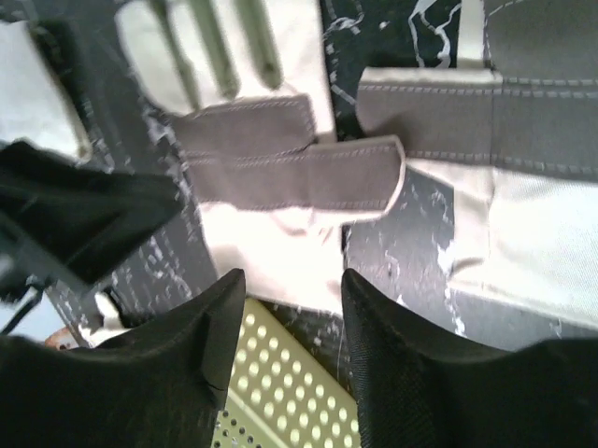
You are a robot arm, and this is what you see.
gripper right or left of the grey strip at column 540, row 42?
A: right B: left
B
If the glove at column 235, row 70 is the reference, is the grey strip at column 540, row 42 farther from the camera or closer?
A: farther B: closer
B
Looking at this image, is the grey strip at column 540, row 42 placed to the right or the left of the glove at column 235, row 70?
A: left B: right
B
